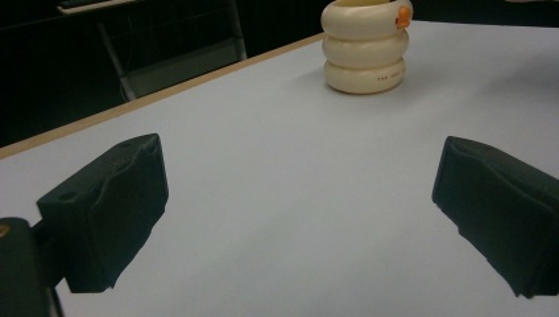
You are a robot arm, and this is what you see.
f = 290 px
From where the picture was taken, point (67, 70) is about 157.8 cm away.
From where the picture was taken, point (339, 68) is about 35.6 cm away.
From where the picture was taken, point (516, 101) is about 30.1 cm away.
